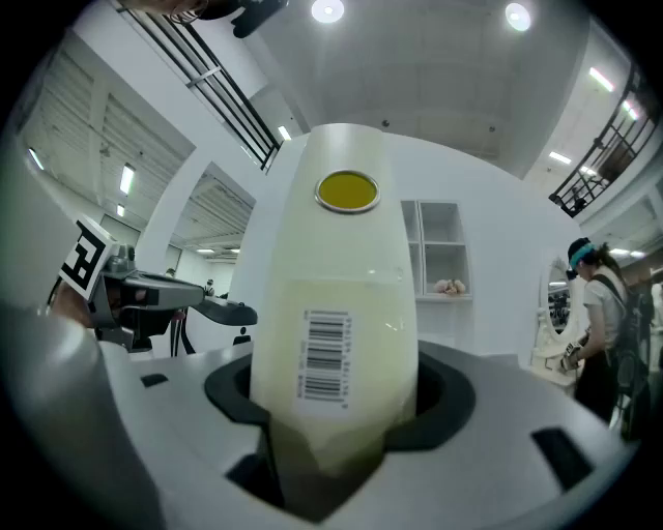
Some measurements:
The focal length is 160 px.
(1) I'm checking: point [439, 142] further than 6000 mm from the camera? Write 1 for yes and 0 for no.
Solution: 0
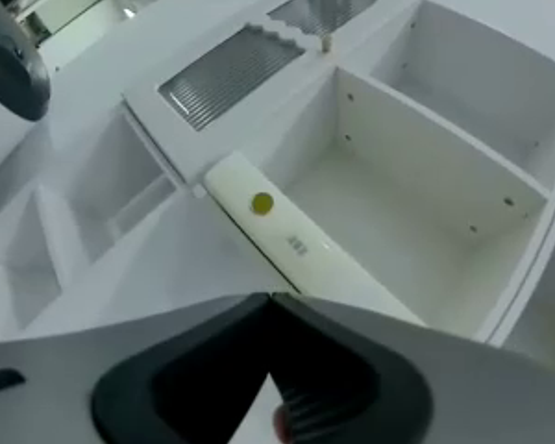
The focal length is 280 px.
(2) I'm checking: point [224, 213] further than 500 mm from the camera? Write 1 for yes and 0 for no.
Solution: 0
